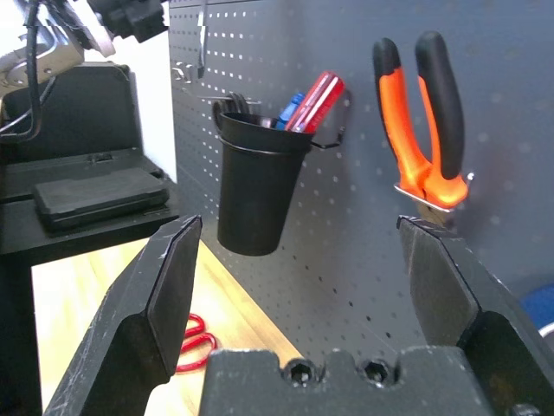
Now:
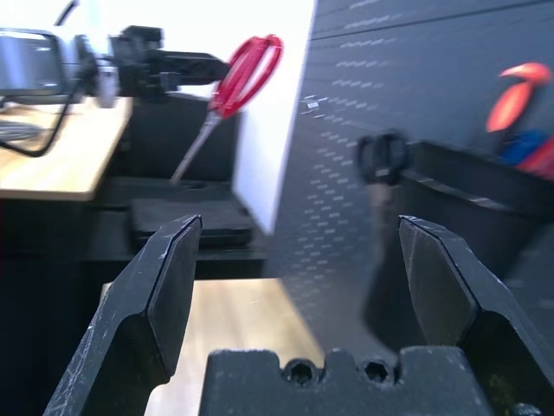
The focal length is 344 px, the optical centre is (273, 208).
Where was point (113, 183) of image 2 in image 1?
[9, 171]
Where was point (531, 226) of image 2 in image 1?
[297, 161]
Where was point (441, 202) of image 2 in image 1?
[242, 156]
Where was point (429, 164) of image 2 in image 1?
[231, 132]
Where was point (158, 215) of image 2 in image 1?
[68, 195]
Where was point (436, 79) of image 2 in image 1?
[260, 50]
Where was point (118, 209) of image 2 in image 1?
[23, 198]
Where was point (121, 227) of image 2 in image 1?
[32, 215]
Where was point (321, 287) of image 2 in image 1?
hidden
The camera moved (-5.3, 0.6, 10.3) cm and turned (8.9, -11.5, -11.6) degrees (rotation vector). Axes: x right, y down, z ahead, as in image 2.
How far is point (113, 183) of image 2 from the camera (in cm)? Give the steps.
Match in image 1: (9, 171)
Lens distortion: small
Without the rotation = (9, 171) rotated by (-8.9, 11.5, 11.6) degrees = (113, 186)
Disparity in y = 186 - 183 = 3 px, too small to triangulate
Depth: about 121.2 cm
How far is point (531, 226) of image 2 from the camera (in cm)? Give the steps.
Match in image 1: (297, 161)
Lens distortion: small
Without the rotation = (297, 161) rotated by (-8.9, 11.5, 11.6) degrees = (371, 227)
Disparity in x = 371 - 531 = -160 px
Pixels from centre = 371 - 273 = 98 px
Depth = (focal length * move right - pixels from centre * move ahead) / disparity = (344 * (-5.3) - 98 * 10.3) / (-160) = (-1823.2 - 1009.4) / (-160) = -2832.6 / (-160) = 17.7 cm
